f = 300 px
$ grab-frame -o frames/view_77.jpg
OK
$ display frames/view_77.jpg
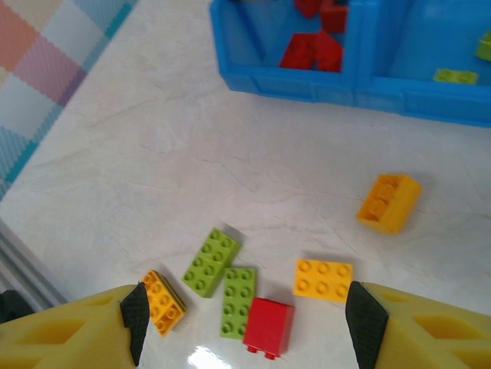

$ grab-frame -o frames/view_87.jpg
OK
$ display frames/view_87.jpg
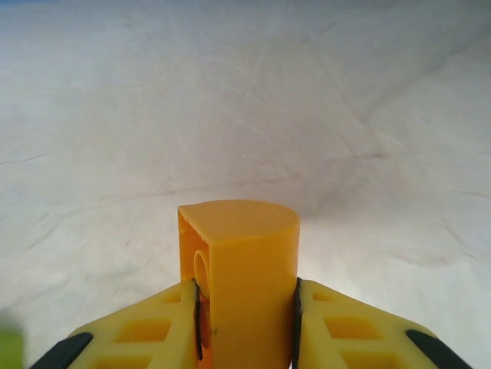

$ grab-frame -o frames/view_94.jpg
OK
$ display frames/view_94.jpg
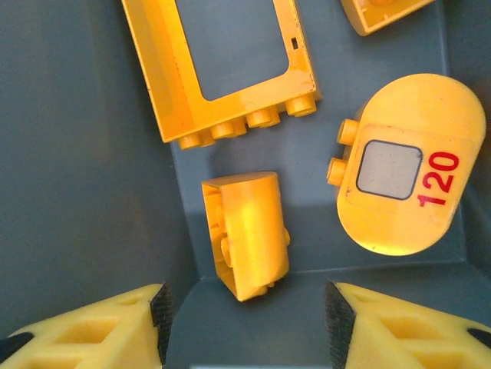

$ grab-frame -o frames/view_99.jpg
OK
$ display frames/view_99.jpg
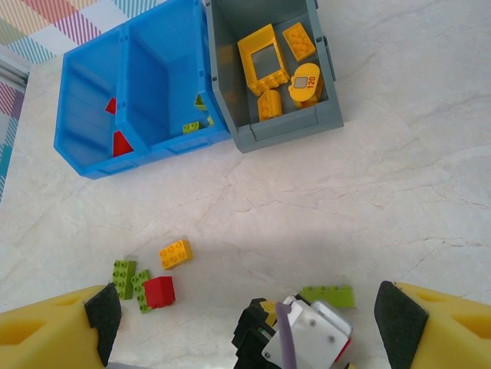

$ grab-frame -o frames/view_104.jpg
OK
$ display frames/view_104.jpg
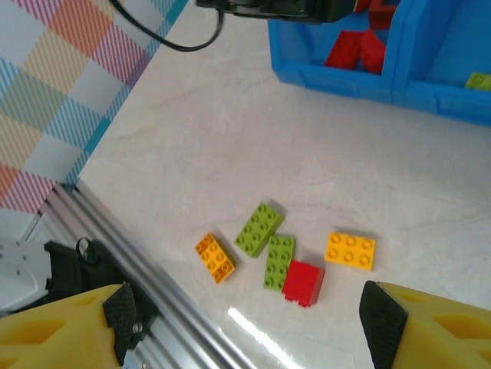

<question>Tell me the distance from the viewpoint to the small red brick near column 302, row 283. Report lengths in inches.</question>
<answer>That's 12.5 inches.</answer>
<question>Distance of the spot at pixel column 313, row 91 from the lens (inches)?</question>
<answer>16.4 inches.</answer>
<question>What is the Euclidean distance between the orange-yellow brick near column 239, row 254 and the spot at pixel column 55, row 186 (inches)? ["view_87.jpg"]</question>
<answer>I'd say 5.3 inches.</answer>
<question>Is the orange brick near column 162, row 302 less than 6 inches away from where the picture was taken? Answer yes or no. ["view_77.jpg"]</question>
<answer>No.</answer>
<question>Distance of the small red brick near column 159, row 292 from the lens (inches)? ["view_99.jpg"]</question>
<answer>Maybe 18.0 inches.</answer>
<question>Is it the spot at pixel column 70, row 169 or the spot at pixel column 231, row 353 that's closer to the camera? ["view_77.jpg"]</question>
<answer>The nearer one is the spot at pixel column 231, row 353.</answer>
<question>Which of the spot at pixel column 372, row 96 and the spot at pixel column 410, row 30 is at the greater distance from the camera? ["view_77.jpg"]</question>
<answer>The spot at pixel column 410, row 30 is further.</answer>
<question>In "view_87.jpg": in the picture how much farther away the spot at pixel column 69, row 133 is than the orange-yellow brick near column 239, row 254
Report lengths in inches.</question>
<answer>By about 3.3 inches.</answer>
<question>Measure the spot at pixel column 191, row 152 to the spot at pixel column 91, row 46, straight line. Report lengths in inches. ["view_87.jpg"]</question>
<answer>Just about 2.8 inches.</answer>
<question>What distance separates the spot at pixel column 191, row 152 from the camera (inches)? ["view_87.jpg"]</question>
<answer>Maybe 5.6 inches.</answer>
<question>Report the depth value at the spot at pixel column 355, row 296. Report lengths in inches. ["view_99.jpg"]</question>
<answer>14.9 inches, roughly.</answer>
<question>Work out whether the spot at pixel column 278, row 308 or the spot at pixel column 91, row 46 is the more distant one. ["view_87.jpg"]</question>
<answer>The spot at pixel column 91, row 46, by depth.</answer>
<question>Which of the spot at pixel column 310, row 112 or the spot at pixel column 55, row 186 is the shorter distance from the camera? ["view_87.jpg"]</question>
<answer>That would be the spot at pixel column 310, row 112.</answer>
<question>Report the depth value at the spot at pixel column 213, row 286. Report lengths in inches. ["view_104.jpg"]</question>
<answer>I'd say 15.7 inches.</answer>
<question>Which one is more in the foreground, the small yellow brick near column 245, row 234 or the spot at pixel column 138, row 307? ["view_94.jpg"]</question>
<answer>That's the spot at pixel column 138, row 307.</answer>
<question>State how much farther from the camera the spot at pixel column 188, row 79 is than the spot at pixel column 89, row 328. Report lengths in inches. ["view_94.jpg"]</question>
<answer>Around 2.9 inches deeper.</answer>
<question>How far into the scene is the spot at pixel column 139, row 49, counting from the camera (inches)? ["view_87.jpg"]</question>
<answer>Roughly 5.5 inches.</answer>
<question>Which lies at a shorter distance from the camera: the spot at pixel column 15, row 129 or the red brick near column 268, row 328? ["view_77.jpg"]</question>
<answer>The red brick near column 268, row 328 is the nearer one.</answer>
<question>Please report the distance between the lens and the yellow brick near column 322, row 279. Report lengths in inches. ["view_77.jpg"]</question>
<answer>It's 10.1 inches away.</answer>
